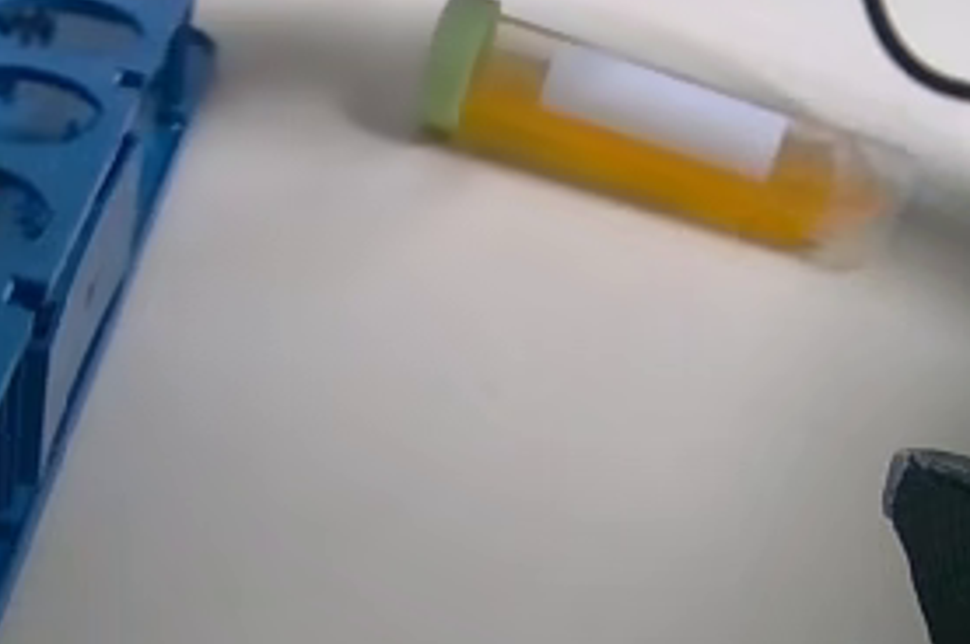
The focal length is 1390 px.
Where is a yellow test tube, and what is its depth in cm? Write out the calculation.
Position in the image: (520, 96)
Endpoints: (433, 57), (886, 226)
Span in pixels = √((886 - 433)² + (226 - 57)²) = 483 px
Actual span ≈ 11.5 cm
Depth = focal length × actual span / span in pixels = 1390 × 11.5 / 483 = 33.1 cm
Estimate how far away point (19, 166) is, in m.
0.21
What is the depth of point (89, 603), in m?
0.20
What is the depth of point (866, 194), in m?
0.33
